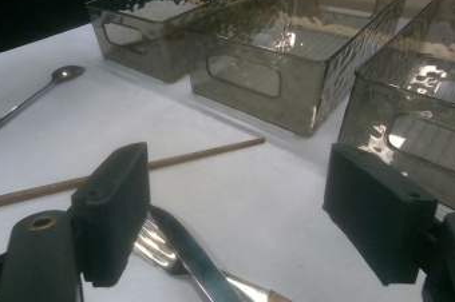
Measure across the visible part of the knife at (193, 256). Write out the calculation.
Physical size ≈ 1.3 cm
Edge pixels: (184, 264), (202, 250)
Size in pixels = √((202 − 184)² + (264 − 250)²) = 23 px
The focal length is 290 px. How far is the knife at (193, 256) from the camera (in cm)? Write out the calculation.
Distance from the camera = focal length × physical size / size in pixels = 290 × 1.3 / 23 = 16.4 cm
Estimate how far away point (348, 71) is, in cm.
27.6
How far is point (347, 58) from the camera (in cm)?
25.5
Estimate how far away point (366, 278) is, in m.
0.17
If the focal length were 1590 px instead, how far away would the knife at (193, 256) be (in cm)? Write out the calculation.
Distance from the camera = focal length × physical size / size in pixels = 1590 × 1.3 / 23 = 89.9 cm
